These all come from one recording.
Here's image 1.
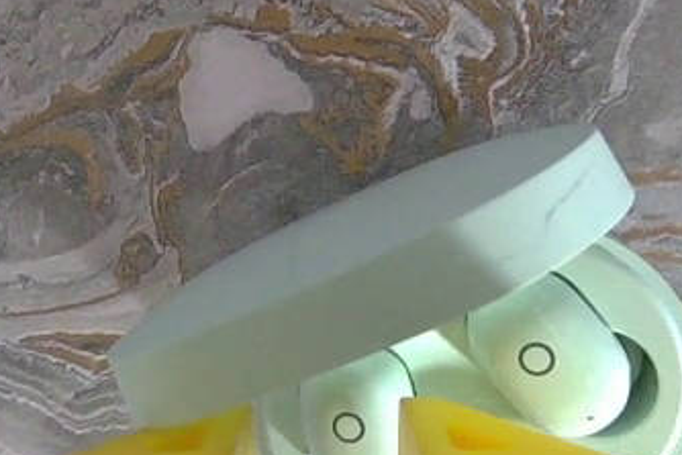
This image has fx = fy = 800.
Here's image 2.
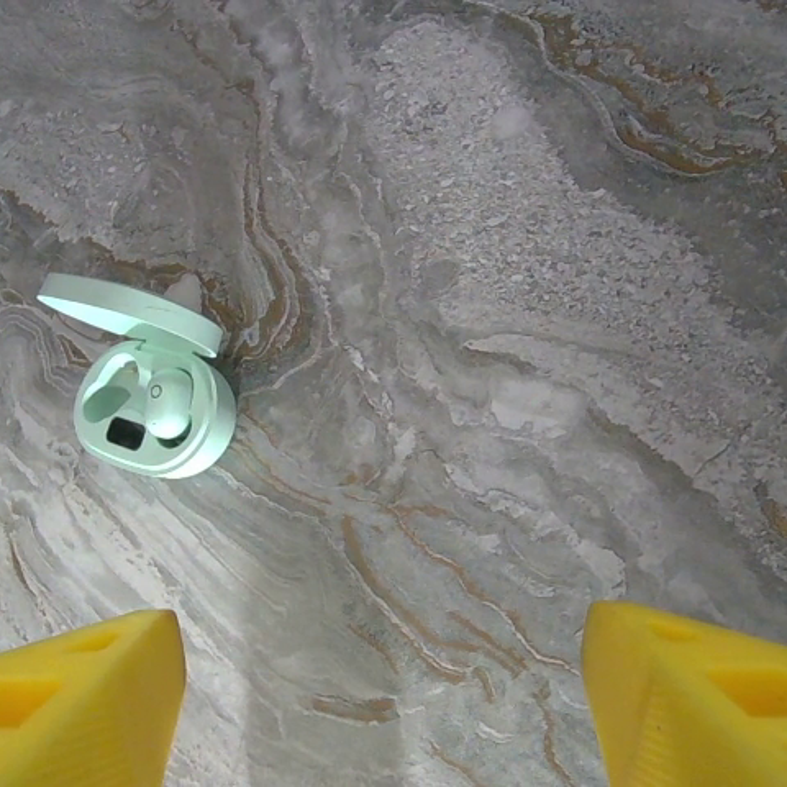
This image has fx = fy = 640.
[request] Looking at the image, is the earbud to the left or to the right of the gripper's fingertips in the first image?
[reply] right
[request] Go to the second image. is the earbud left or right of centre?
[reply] left
